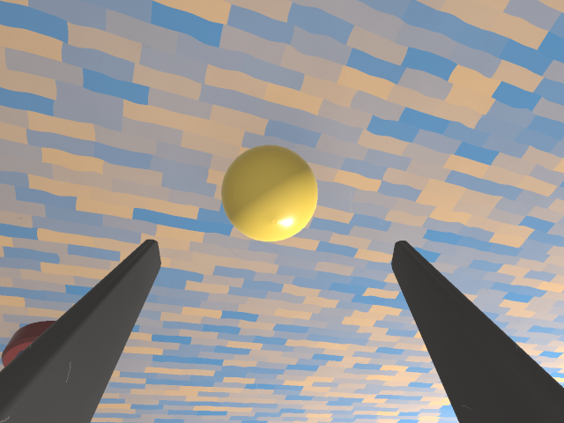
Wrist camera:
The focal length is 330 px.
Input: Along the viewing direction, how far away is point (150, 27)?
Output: Roughly 19.6 cm.
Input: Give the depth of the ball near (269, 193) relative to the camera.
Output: Maybe 19.9 cm.
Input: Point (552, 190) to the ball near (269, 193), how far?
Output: It's about 27.9 cm.
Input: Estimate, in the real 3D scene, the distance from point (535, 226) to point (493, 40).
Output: My estimate is 19.9 cm.
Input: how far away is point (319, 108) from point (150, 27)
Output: Roughly 11.7 cm in a straight line.
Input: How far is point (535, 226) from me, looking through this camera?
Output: I'd estimate 33.0 cm.
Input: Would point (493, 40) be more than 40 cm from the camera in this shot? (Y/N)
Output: N.
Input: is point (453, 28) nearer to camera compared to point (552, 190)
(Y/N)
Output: Y.
